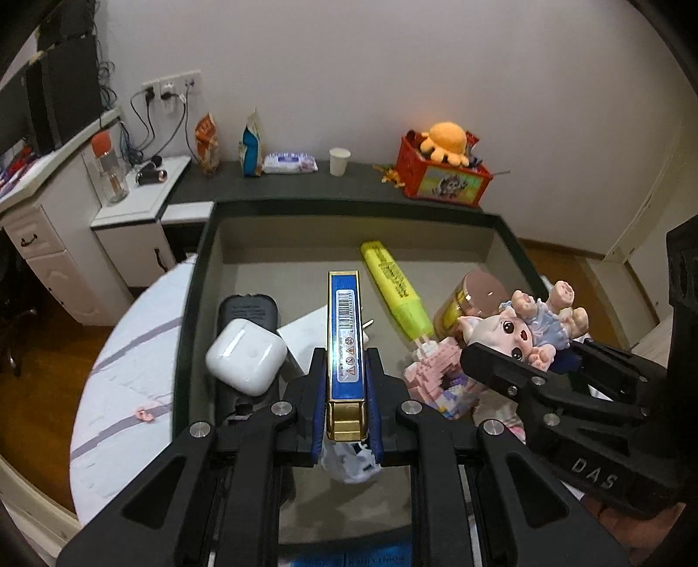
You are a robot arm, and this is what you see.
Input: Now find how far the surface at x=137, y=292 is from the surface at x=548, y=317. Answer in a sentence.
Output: The estimated distance from the surface at x=137, y=292 to the surface at x=548, y=317 is 1256 millimeters.
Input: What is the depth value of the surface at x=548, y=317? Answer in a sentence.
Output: From the lens, the surface at x=548, y=317 is about 114 millimeters away.
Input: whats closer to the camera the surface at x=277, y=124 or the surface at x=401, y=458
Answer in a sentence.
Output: Of the surface at x=277, y=124 and the surface at x=401, y=458, the lower depth value goes to the surface at x=401, y=458.
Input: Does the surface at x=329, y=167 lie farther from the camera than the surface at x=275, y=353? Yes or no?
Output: Yes.
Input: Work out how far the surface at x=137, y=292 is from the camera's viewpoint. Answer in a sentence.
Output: In this image, the depth of the surface at x=137, y=292 is roughly 899 millimeters.
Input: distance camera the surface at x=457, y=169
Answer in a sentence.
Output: Along the camera's viewing axis, the surface at x=457, y=169 is 818 millimeters out.
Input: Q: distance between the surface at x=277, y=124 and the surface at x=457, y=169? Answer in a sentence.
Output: Measured in 3D, the distance from the surface at x=277, y=124 to the surface at x=457, y=169 is 668 millimeters.
